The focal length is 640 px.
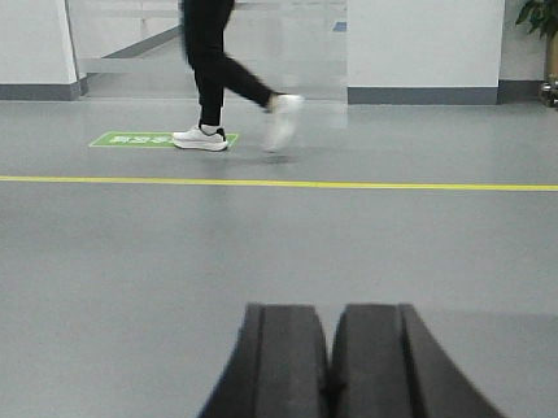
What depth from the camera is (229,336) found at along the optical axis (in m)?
1.736

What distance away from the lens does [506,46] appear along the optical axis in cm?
368.4

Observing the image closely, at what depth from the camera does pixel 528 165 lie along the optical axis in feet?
9.126

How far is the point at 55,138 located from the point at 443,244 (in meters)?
2.207

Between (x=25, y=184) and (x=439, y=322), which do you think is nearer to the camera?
(x=439, y=322)

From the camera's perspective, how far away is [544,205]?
7.826ft

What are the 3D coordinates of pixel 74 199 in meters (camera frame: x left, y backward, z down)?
(0.805, -2.657, -0.041)

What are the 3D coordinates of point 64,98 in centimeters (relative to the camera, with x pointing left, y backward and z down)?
(133.2, -415.5, -69.7)

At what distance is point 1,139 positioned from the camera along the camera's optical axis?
347.3cm

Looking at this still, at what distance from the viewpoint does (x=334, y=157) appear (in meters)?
2.984

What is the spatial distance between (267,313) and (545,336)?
5.582 ft

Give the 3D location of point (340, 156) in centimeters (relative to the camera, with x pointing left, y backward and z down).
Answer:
(-28.9, -300.0, -24.5)

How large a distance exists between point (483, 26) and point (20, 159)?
255.0 centimetres

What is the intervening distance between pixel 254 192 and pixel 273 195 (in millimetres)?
83

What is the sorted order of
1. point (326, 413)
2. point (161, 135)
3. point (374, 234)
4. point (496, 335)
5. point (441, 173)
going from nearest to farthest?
point (326, 413), point (496, 335), point (374, 234), point (441, 173), point (161, 135)

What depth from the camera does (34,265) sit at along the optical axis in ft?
7.062

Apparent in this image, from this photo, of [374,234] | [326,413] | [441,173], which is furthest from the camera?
[441,173]

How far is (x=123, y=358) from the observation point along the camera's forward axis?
5.429 feet

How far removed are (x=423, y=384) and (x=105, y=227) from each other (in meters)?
2.380

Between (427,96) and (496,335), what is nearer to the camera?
(496,335)

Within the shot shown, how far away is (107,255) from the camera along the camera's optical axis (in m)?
2.180

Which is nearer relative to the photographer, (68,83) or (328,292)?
(328,292)

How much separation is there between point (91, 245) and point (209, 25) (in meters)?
0.984
